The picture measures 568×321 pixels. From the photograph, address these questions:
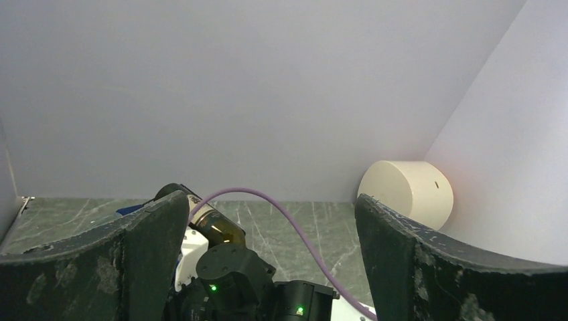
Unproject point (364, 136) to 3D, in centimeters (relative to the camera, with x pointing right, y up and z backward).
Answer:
(25.2, 8.2, -90.1)

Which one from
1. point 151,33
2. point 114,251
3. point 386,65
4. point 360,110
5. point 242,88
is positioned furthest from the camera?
point 360,110

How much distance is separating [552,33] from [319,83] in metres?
0.590

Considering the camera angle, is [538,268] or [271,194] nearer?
[538,268]

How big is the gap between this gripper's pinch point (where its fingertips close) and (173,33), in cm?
57.3

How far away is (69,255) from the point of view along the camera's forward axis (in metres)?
0.064

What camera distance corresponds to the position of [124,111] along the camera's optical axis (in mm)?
658

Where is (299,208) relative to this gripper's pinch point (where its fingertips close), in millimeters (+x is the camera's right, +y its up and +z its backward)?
(60, -137, -805)

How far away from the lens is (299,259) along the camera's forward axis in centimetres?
78.3

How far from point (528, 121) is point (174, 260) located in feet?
3.087

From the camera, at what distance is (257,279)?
0.329m

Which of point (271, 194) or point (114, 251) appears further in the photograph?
point (271, 194)

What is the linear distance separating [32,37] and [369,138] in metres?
0.848

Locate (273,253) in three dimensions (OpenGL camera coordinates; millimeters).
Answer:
(-26, -244, -775)

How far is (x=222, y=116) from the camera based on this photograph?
73.2cm

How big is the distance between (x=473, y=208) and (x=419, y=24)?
1.833 feet

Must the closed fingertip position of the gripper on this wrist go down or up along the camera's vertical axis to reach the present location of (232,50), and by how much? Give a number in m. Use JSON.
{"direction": "up", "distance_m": 0.268}

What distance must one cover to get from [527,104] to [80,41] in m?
1.061

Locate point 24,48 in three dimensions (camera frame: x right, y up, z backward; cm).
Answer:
(-48.9, 21.5, -54.1)

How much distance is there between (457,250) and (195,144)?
735mm

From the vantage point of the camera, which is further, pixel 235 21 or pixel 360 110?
pixel 360 110

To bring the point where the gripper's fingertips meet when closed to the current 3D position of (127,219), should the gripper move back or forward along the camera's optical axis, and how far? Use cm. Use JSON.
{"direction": "back", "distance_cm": 5.0}

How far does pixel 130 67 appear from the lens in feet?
1.997

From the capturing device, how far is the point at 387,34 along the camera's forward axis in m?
0.727

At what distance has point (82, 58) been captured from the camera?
0.575m

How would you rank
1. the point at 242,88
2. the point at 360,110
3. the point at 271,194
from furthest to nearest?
the point at 271,194 > the point at 360,110 > the point at 242,88

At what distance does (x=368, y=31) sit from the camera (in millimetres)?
708
